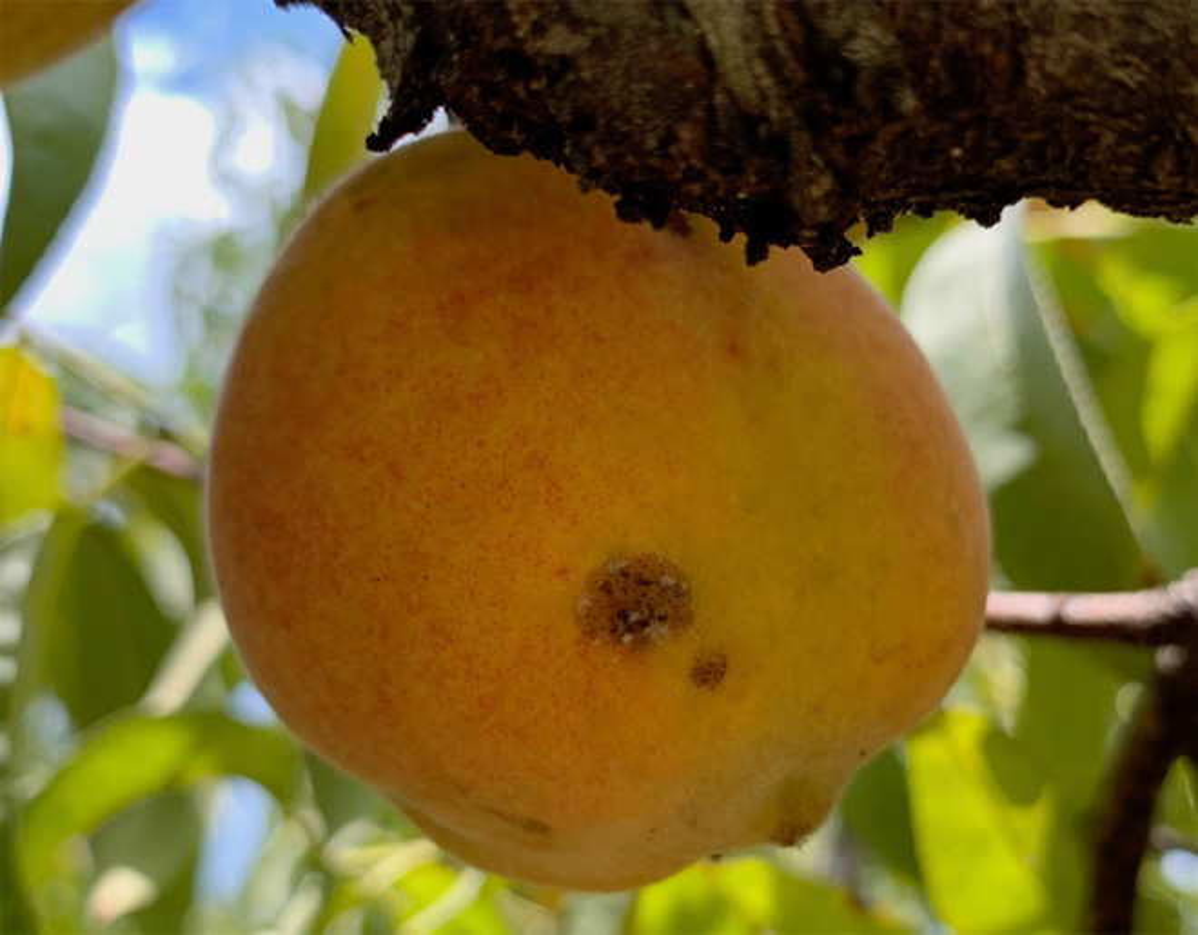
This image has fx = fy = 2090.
### Please determine how far apart the yellow-green leaf near column 343, row 117 and the peach near column 583, row 520 are. I need it in cm. Round it.
9 cm

### Between the blurred leaf near column 1026, row 413 and the peach near column 583, row 520, what's closest to the camera?
the peach

### Straight-line distance, the spot at pixel column 754, row 158 to the blurred leaf near column 1026, row 413? I need it in cm. Round it.
9 cm

### How much larger is the depth of the yellow-green leaf near column 343, row 117 than that of the spot at pixel column 311, row 469? I need it in cm. Round it.
7 cm

### I want to know how far the spot at pixel column 881, row 198 is from the spot at pixel column 699, row 269. I need it in cm. Round it.
3 cm

### I need to know which of the spot at pixel column 699, row 269 and the spot at pixel column 881, row 198 is farther from the camera.
the spot at pixel column 699, row 269

